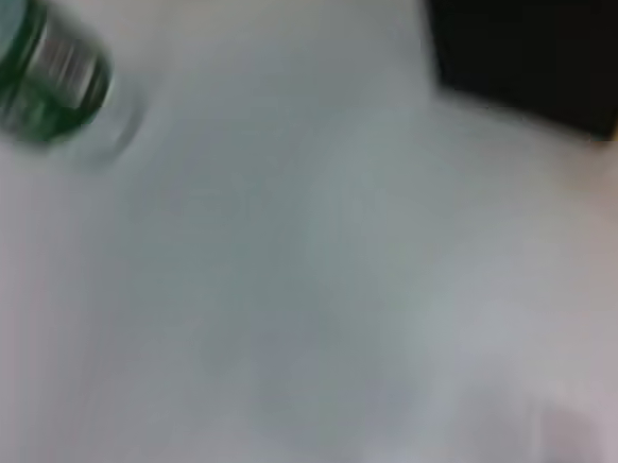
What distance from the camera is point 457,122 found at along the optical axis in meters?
0.267

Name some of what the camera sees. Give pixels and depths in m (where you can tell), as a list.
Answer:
- bottle [43, 78]: 0.247 m
- pen holder [531, 46]

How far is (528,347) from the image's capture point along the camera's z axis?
0.769ft

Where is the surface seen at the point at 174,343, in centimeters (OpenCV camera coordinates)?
(-5.5, 4.6, 26.8)

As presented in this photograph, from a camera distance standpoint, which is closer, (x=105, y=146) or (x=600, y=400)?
(x=600, y=400)

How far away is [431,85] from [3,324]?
0.215m

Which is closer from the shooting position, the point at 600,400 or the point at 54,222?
the point at 600,400

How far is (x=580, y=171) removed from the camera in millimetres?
248

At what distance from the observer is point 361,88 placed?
0.283 meters

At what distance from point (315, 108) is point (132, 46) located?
103 mm

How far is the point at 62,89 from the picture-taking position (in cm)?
25.7

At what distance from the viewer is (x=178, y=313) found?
10.71 inches

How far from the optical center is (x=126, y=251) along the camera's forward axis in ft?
0.941

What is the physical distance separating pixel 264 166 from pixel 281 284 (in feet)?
0.178

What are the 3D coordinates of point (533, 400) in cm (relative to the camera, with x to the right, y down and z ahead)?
(8.0, 6.0, 22.9)

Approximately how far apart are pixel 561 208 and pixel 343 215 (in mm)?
85

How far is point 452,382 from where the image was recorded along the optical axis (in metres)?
0.237

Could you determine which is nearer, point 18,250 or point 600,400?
point 600,400
